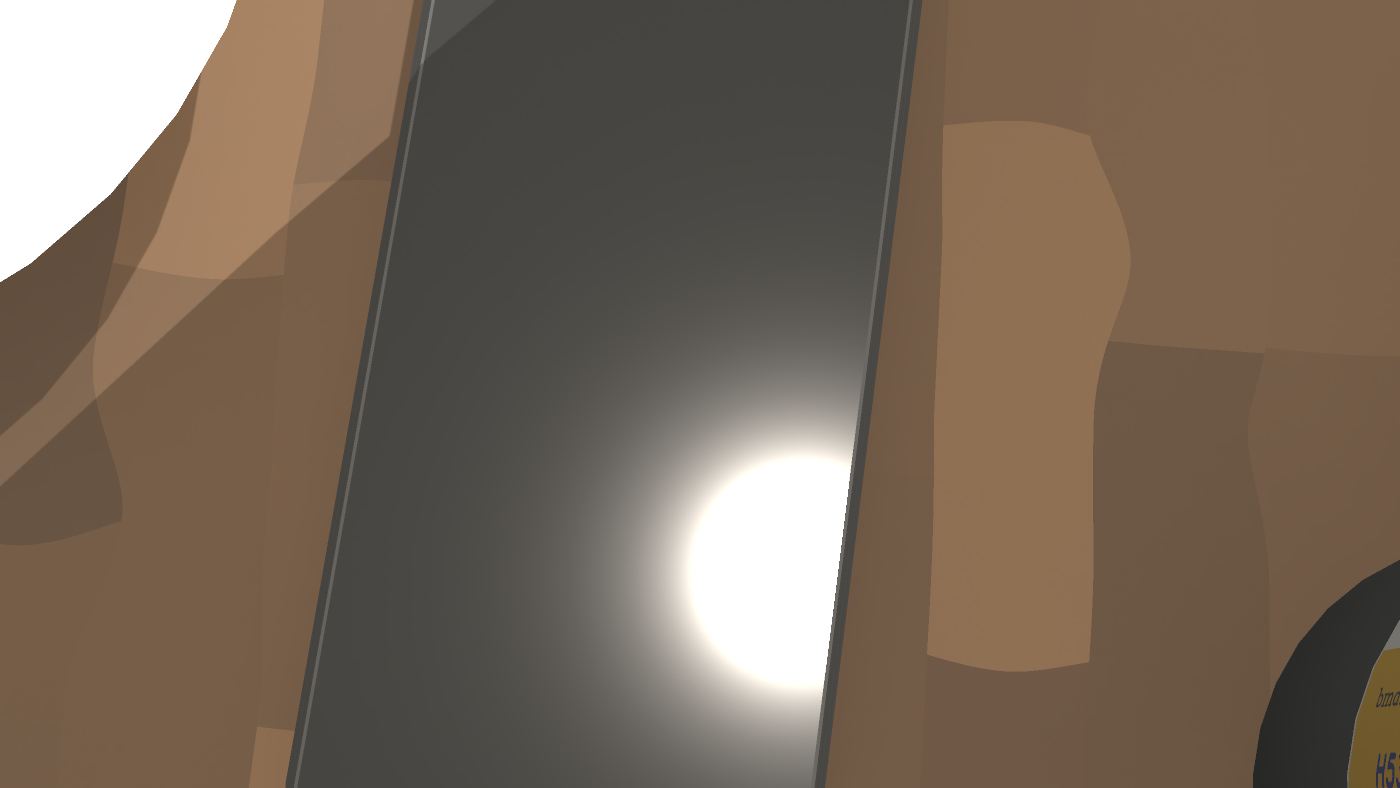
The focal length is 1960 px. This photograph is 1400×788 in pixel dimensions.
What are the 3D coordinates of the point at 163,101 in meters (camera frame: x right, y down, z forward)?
(-0.073, -0.040, 0.265)

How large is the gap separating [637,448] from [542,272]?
0.029 metres

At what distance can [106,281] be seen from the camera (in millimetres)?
285

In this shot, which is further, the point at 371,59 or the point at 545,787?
the point at 371,59

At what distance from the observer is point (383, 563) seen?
0.269m

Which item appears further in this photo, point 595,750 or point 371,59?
point 371,59

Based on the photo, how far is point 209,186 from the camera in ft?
0.945

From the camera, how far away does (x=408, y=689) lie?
10.47 inches

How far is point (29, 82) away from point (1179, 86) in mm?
169

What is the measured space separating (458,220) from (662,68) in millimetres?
37

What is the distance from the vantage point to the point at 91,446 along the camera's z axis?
28.1cm

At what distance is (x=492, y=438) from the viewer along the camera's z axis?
273mm

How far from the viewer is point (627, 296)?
277 millimetres

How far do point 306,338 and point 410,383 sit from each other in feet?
0.066

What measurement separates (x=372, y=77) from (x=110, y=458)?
0.068 metres

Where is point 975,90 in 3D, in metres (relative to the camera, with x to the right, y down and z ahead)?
(0.041, -0.045, 0.292)

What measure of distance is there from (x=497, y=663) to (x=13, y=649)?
0.227ft

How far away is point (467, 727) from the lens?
10.44 inches

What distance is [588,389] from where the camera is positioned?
0.899 ft

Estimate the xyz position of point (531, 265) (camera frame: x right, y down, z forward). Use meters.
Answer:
(-0.024, -0.018, 0.278)
